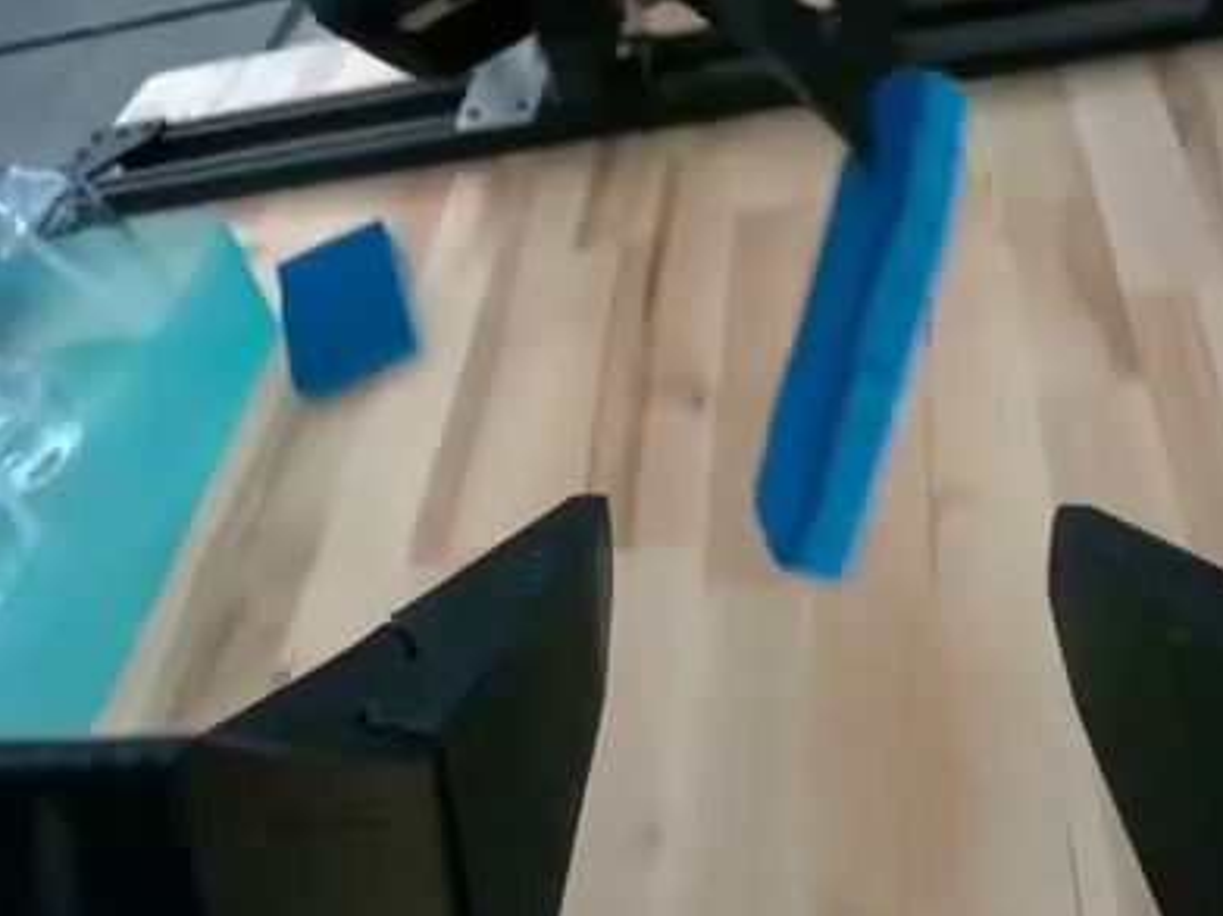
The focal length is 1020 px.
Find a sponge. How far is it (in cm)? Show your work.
Position in the image: (348, 317)
Edge pixels: (283, 324), (409, 297)
Size in the image = √((409 - 283)² + (324 - 297)²) = 129 px
True size ≈ 6.7 cm
Depth = focal length × true size / size in the image = 1020 × 6.7 / 129 = 53.0 cm
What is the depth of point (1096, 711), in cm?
9.4
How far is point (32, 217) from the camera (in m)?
0.440
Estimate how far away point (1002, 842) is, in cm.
30.9
